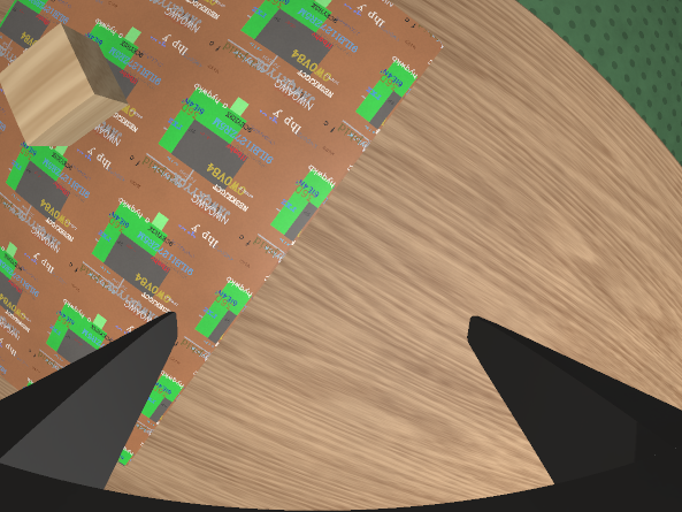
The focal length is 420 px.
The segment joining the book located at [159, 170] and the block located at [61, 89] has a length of 5.0 cm.
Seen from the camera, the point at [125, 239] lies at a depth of 15.1 cm.
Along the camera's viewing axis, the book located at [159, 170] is 14.6 cm out.
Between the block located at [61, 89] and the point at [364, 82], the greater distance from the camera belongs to the point at [364, 82].
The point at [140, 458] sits 19.7 cm from the camera.
